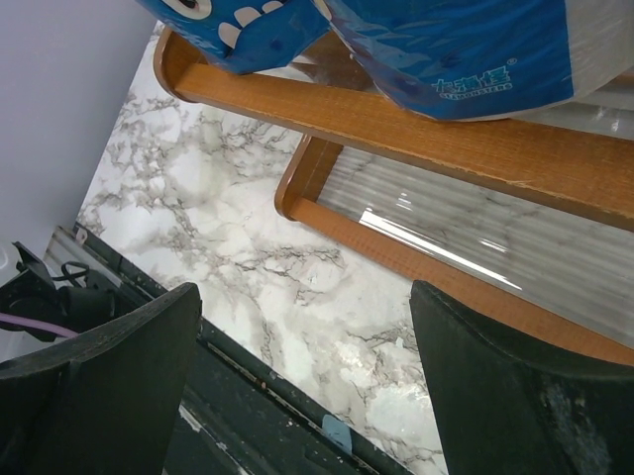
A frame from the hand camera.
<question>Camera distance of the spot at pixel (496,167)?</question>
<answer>4.3 in.</answer>
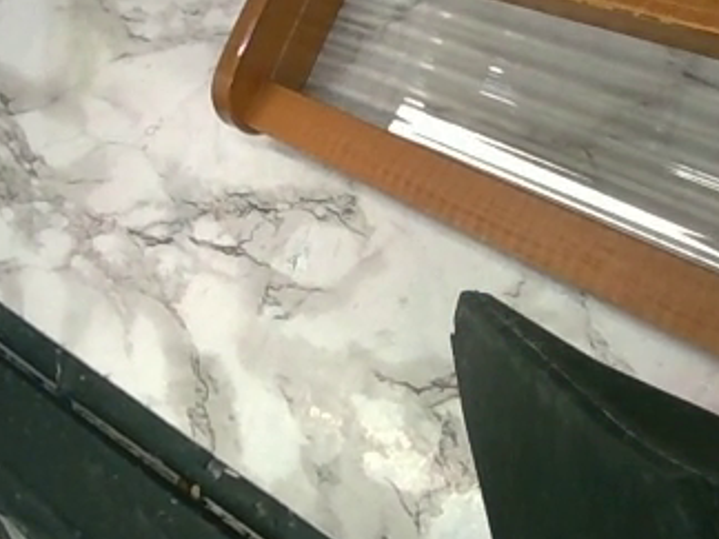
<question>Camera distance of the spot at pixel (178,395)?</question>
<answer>14.6 in.</answer>
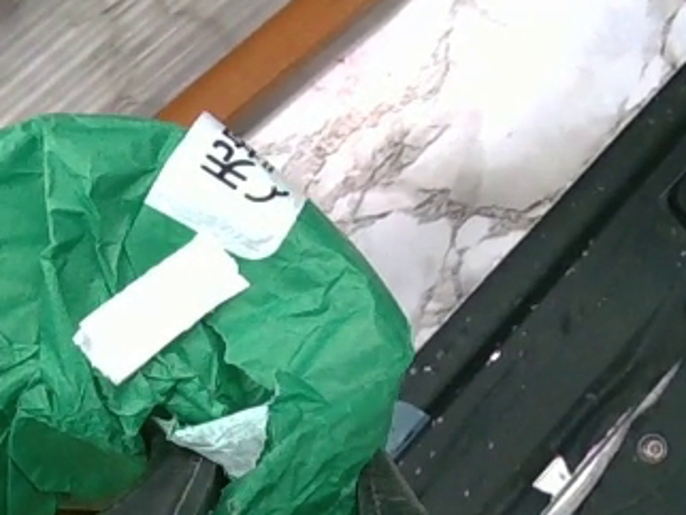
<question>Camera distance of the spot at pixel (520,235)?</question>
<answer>13.9 in.</answer>
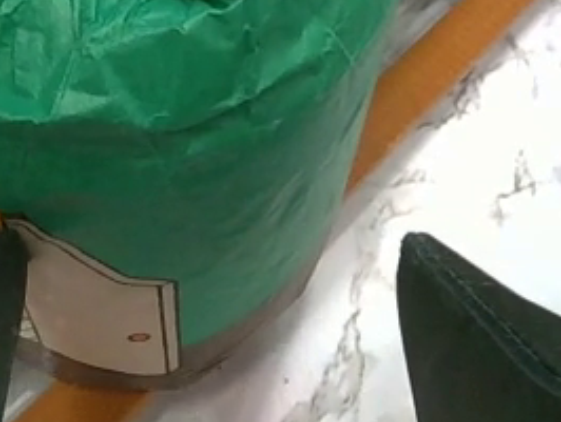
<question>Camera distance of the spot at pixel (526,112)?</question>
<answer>12.5 in.</answer>
